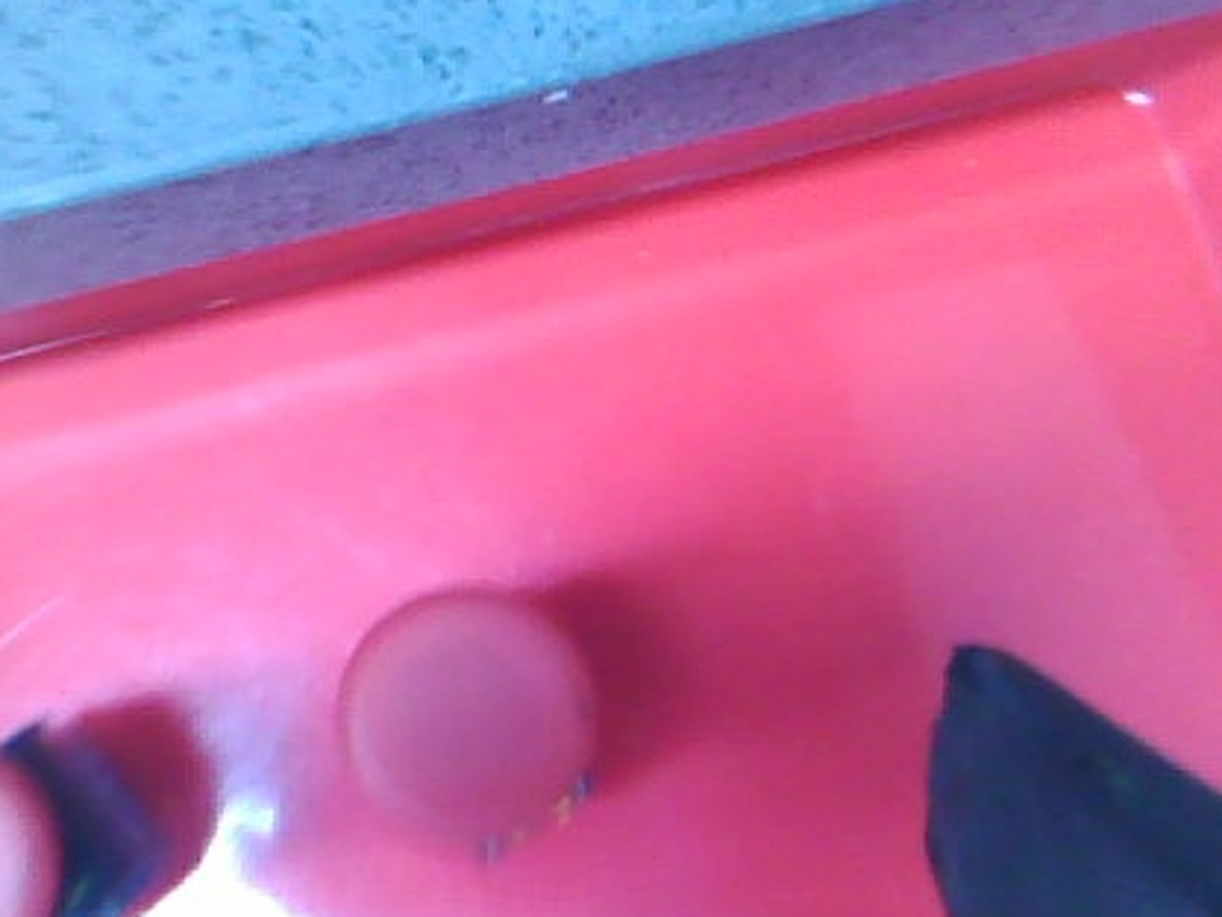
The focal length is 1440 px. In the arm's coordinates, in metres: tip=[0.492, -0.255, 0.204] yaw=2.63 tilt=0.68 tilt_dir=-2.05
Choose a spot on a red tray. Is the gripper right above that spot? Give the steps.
Red tray: at (823, 468)
Where the gripper would land: (486, 808)
Error right in the image ≈ 0.069 m
Error up in the image ≈ 0.067 m
Image right, in the arm's axes = (cos(yaw), sin(yaw)) = (cos(2.63), sin(2.63)) = (-0.872, 0.490)
Image up, in the arm's axes = (-sin(yaw), cos(yaw)) = (-0.490, -0.872)
Move = error right · image right + error up · image up = 0.069 · (-0.872, 0.490) + 0.067 · (-0.490, -0.872) = (-0.093, -0.025) m
New position = tip + move = (0.492, -0.255) + (-0.093, -0.025) = (0.399, -0.280) m
Distance to move = √((-0.093)² + (-0.025)²) = 0.096 m
Lined up (within 0.02 m)? 0.096 ≥ 0.02, so no
